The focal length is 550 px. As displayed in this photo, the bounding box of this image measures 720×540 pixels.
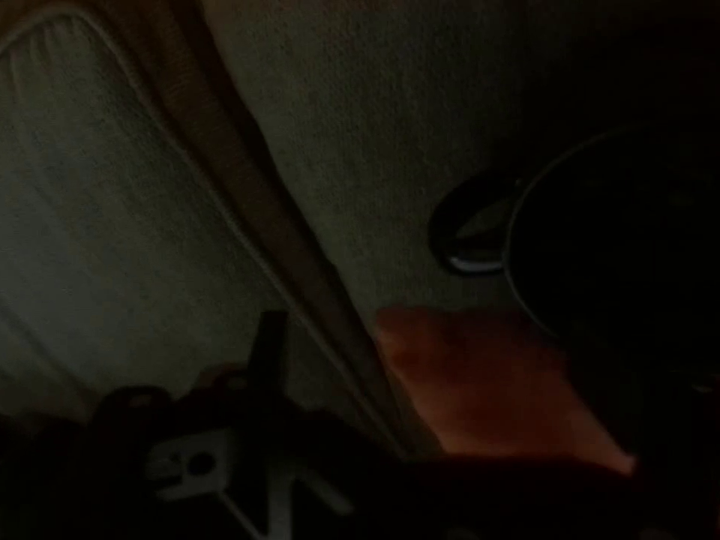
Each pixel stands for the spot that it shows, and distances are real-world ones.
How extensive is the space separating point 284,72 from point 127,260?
158 millimetres

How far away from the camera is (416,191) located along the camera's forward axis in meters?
0.273

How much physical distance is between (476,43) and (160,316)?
258 mm

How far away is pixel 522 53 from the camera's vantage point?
22.5cm

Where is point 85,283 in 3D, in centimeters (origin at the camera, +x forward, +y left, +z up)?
(36.7, 18.9, -0.9)

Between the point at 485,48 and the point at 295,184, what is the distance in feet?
0.410

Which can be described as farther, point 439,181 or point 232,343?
point 232,343

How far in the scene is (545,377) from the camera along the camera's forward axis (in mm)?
183

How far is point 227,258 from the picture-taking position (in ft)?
1.039

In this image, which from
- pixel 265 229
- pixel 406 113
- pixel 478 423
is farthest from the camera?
pixel 265 229

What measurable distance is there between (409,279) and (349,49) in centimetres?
12.5

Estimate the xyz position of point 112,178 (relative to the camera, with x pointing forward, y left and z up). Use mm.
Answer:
(298, 138, 51)

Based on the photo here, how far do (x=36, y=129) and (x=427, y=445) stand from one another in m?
0.317

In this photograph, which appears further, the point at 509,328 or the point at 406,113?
the point at 406,113

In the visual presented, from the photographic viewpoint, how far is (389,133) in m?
0.262

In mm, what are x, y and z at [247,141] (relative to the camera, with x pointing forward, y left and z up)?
(304, 63, 72)

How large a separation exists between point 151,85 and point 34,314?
0.249 meters

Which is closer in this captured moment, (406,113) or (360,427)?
(406,113)

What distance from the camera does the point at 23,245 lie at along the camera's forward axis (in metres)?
0.367

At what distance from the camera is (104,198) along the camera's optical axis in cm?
31.0

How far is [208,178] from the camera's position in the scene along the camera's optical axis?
0.290m

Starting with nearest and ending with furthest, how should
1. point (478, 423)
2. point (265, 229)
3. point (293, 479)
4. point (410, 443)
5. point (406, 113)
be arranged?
point (293, 479)
point (478, 423)
point (406, 113)
point (265, 229)
point (410, 443)

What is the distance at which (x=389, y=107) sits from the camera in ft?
0.836
